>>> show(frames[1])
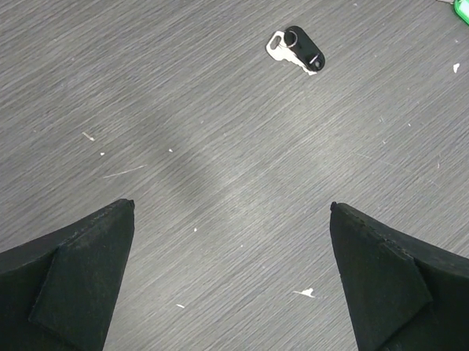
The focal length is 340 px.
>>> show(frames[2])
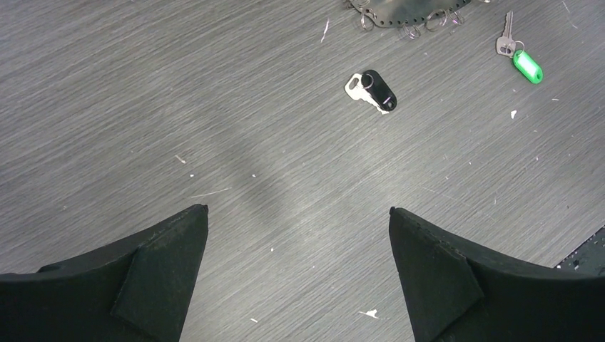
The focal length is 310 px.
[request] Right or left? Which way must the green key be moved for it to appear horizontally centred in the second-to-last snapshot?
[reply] Left.
